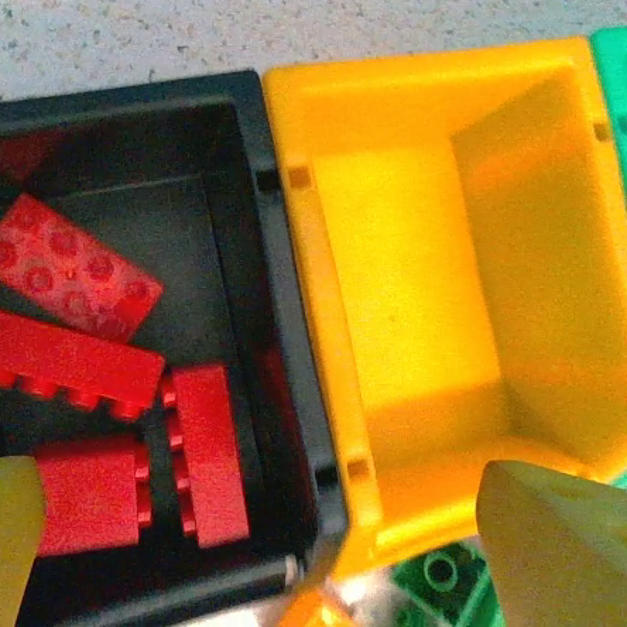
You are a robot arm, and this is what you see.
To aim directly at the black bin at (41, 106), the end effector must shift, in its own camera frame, up.
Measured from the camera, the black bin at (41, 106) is 15.3 cm away.
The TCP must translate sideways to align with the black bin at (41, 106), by 6.2 cm left.
